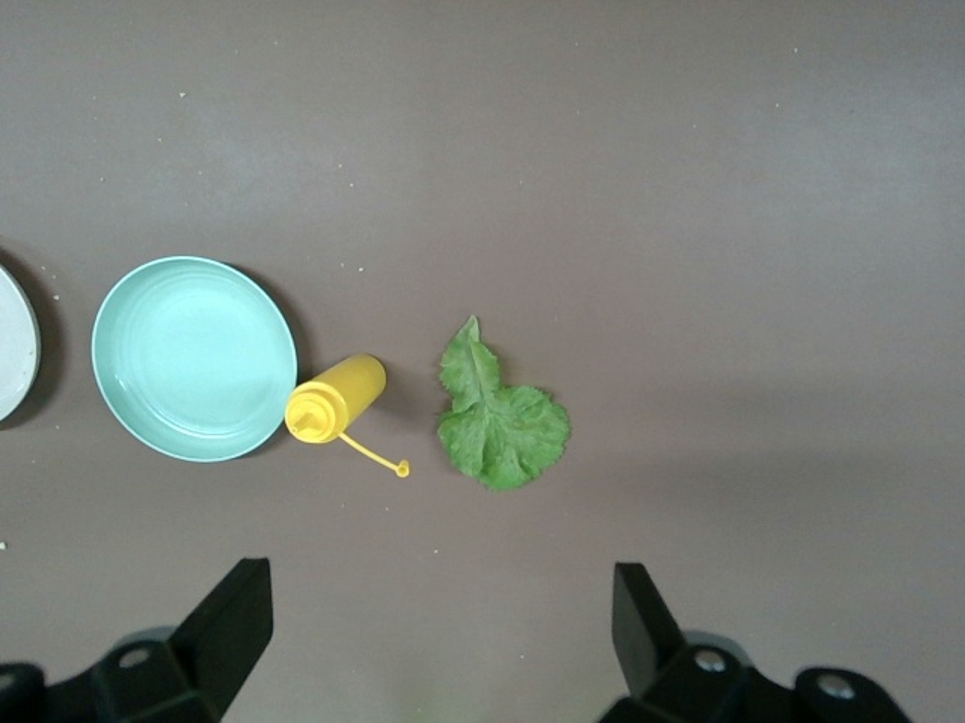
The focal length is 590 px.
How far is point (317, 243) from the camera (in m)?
0.546
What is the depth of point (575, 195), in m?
0.527
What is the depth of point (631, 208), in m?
0.527
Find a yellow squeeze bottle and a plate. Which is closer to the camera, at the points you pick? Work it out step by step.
Yellow squeeze bottle: pixel (326, 402), depth ≈ 41.9 cm
Plate: pixel (192, 347), depth ≈ 56.6 cm
Compare the depths: 41.9 < 56.6
Closer: yellow squeeze bottle
